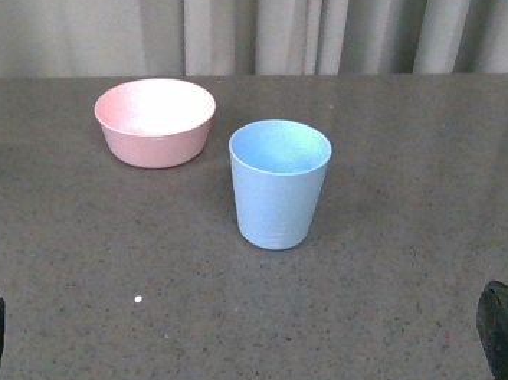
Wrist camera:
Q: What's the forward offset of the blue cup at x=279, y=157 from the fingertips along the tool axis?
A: About 34.1 cm.
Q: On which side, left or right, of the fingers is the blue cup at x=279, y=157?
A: Right.
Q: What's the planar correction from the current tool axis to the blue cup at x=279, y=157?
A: Right by 6.3 cm, then down by 15.8 cm.
